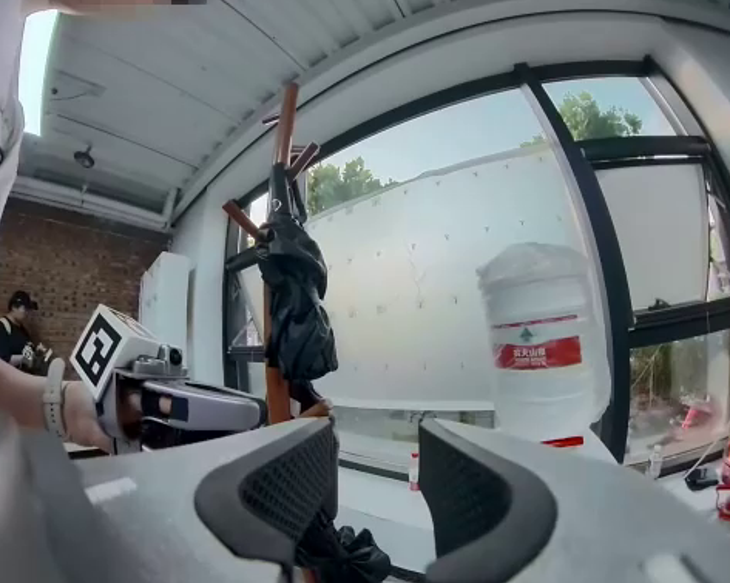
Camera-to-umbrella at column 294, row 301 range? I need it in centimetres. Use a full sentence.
The z-distance from the camera to the umbrella at column 294, row 301 is 26.9 centimeters.
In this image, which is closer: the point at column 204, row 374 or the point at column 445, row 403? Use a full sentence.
Of the point at column 204, row 374 and the point at column 445, row 403, the lower depth value goes to the point at column 445, row 403.
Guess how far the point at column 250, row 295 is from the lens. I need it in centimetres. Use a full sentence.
Along the camera's viewing axis, the point at column 250, row 295 is 180.6 centimeters out.
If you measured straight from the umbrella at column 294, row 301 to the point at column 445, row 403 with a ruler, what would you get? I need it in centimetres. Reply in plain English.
Straight-line distance, the umbrella at column 294, row 301 to the point at column 445, row 403: 98.3 centimeters.
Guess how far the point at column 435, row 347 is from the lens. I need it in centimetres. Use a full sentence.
The depth of the point at column 435, row 347 is 103.7 centimeters.
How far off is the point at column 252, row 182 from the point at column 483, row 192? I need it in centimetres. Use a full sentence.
The real-world distance between the point at column 483, row 192 and the point at column 252, row 182 is approximately 191.0 centimeters.
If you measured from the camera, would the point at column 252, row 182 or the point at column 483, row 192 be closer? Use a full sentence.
Checking the point at column 252, row 182 against the point at column 483, row 192, the one with less depth is the point at column 483, row 192.
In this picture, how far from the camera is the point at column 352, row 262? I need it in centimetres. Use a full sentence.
From the viewpoint of this photo, the point at column 352, row 262 is 136.1 centimeters away.
